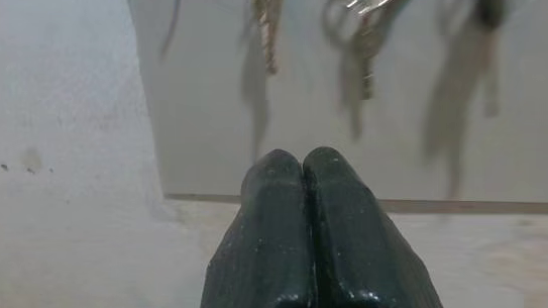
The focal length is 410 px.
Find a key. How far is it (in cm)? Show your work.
Location: (367, 39)
Edge pixels: (366, 15), (366, 98)
Size in pixels = 98 - 15 = 83 px
Real size ≈ 4.9 cm
Distance = focal length · real size / size in pixels = 410 · 4.9 / 83 = 24.2 cm
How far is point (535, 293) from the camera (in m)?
0.261
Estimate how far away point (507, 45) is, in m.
0.220
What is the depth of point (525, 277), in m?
0.260
